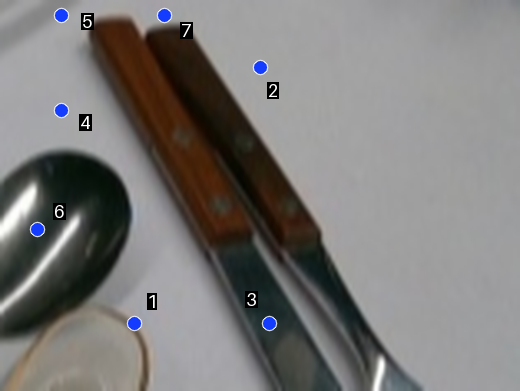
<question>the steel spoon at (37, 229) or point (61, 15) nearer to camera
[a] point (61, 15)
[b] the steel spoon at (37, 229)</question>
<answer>[b] the steel spoon at (37, 229)</answer>
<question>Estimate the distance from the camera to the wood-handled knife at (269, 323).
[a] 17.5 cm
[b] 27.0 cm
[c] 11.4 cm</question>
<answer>[a] 17.5 cm</answer>
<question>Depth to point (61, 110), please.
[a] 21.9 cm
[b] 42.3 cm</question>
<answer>[a] 21.9 cm</answer>
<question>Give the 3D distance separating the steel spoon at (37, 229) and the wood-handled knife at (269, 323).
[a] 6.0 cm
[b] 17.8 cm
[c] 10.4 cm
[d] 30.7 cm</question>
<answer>[a] 6.0 cm</answer>
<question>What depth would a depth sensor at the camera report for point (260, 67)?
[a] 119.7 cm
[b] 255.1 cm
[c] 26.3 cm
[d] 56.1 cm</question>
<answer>[c] 26.3 cm</answer>
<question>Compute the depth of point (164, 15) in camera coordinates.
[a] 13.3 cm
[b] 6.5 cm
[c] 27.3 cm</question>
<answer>[c] 27.3 cm</answer>
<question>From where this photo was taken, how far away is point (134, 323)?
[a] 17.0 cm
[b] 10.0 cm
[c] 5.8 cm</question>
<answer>[a] 17.0 cm</answer>
